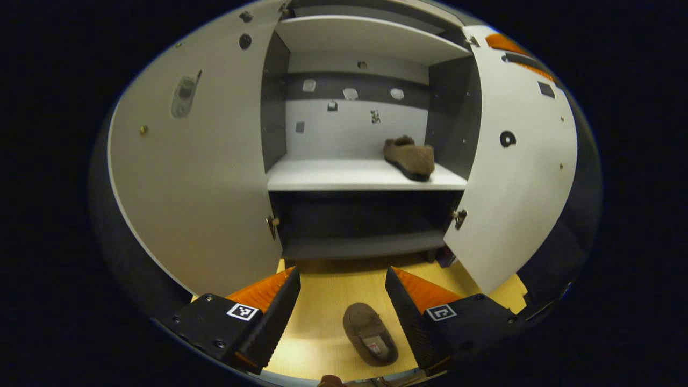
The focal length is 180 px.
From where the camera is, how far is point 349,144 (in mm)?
555

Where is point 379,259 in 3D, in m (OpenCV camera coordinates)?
(0.109, 0.214, 0.470)

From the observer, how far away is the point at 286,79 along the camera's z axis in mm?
416

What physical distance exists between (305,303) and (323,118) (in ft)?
1.993

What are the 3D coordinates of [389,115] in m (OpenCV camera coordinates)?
(0.157, -0.304, 0.505)

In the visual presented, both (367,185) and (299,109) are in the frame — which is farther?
(299,109)

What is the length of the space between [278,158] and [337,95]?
0.296 meters

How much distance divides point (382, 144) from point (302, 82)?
0.368m

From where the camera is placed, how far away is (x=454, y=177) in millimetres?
383

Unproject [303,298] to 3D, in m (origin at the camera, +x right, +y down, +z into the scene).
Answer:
(-0.099, 0.290, 0.348)

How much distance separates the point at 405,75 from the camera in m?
0.420

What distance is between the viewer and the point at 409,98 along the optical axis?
18.40 inches

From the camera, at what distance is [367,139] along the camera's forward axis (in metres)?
0.549

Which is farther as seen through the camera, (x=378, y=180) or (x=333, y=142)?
(x=333, y=142)

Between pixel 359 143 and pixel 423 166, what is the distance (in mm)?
294

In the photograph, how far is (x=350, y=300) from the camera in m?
0.345

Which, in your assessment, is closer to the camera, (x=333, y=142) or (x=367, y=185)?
(x=367, y=185)

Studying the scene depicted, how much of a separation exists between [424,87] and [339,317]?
0.816 metres

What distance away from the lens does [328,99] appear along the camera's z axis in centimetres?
47.0

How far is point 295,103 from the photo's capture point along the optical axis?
1.539 feet

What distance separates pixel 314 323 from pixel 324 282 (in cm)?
13.5
